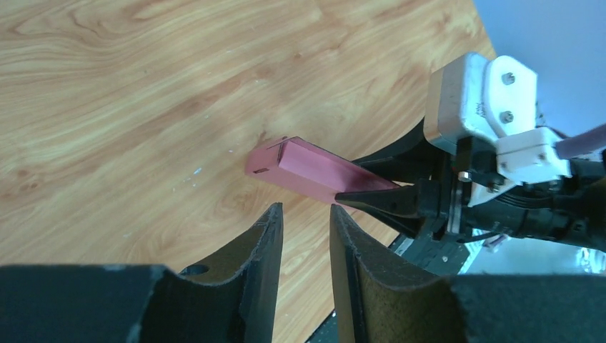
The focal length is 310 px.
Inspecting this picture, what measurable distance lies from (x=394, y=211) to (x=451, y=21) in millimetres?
456

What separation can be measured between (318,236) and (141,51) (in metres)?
0.254

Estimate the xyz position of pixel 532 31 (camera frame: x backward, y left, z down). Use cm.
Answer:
(-57.6, -42.3, -27.0)

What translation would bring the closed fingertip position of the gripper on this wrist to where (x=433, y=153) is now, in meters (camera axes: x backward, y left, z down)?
(-0.068, -0.089, -0.032)

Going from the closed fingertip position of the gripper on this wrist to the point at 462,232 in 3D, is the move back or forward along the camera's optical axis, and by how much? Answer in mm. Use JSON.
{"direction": "forward", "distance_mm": 29}

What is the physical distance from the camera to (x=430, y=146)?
210mm

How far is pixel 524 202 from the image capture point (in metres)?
0.188

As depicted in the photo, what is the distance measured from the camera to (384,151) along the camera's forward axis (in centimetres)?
25.1

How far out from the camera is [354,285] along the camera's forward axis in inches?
2.83

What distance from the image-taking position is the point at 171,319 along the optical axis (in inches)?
1.37

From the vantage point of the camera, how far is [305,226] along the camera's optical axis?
343 mm

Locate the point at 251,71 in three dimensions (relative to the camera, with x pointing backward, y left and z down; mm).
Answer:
(-328, 61, -110)

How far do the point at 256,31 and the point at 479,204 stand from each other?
0.915 ft

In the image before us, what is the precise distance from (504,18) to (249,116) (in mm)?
572

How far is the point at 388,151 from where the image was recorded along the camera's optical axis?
24.7 cm

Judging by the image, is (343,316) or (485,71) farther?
(485,71)

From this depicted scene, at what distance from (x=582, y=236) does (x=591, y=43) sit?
546mm

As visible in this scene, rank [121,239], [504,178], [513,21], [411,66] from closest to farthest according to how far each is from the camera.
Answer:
1. [504,178]
2. [121,239]
3. [411,66]
4. [513,21]

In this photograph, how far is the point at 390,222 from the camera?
273mm

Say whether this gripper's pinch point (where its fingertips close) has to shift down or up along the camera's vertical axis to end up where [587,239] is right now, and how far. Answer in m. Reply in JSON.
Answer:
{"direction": "down", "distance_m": 0.021}

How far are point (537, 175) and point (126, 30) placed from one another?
0.321 m

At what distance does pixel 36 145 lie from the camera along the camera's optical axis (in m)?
0.233

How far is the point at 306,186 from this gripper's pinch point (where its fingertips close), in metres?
0.122

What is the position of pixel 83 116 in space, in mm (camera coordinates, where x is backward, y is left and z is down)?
(-250, 184, -48)

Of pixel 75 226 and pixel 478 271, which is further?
pixel 478 271

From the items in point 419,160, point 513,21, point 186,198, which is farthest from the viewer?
point 513,21

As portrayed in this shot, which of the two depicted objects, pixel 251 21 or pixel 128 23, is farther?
pixel 251 21
